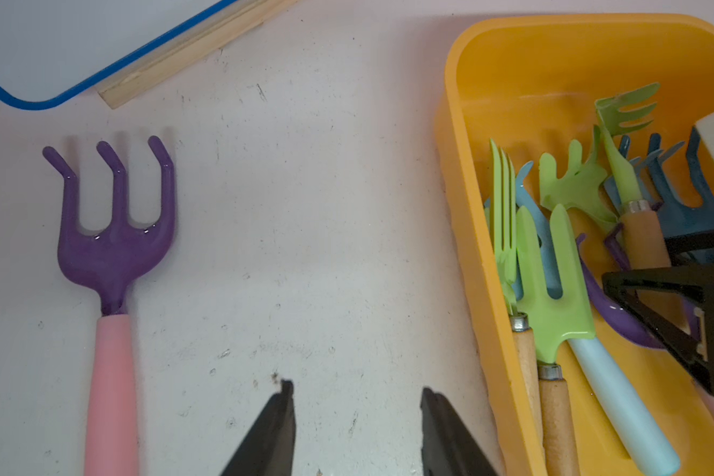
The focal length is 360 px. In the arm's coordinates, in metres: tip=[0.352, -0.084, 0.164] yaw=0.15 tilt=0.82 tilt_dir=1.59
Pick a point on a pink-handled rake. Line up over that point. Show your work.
Pink-handled rake: pixel (115, 250)
Spot straight below the gripper: (323, 373)
Error right in the image ≈ -0.138 m
Error up in the image ≈ 0.071 m
Image right, in the arm's axes = (cos(yaw), sin(yaw)) = (cos(0.15), sin(0.15)) = (0.989, 0.149)
Image up, in the arm's axes = (-sin(yaw), cos(yaw)) = (-0.149, 0.989)
Move = error right × image right + error up × image up = -0.138 × (0.989, 0.149) + 0.071 × (-0.149, 0.989) = (-0.147, 0.050) m
Goal = tip + move = (0.352, -0.084) + (-0.147, 0.050) = (0.205, -0.034) m
Distance to move = √((-0.147)² + 0.050²) = 0.155 m
Lined up before moving (within 0.02 m)? 0.155 ≥ 0.02, so no
